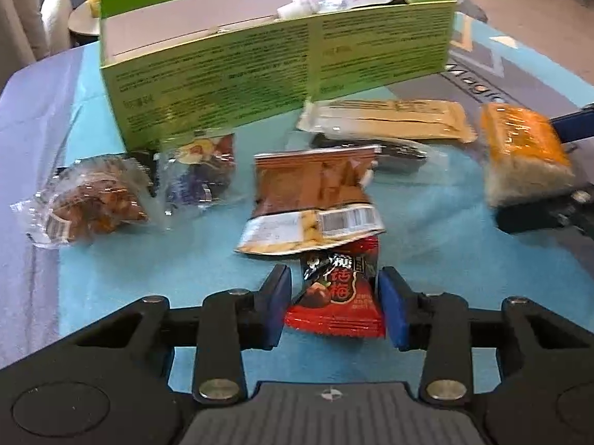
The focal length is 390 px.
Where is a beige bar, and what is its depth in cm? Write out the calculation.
Location: (389, 118)
Edges: (300, 116), (469, 122)
Apparent size = sqrt((469 - 300)**2 + (122 - 116)**2) = 169 px
True size ~ 11.7 cm
Distance from the camera = focal length * true size / apparent size = 390 * 11.7 / 169 = 27.0 cm
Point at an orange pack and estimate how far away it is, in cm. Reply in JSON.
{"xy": [524, 149], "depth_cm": 18.3}
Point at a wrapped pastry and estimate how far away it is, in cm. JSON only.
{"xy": [88, 201], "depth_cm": 16.1}
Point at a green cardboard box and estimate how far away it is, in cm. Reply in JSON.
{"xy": [280, 77], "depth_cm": 25.5}
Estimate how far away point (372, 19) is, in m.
0.261
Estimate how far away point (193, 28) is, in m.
0.383
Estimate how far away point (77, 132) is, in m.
0.256
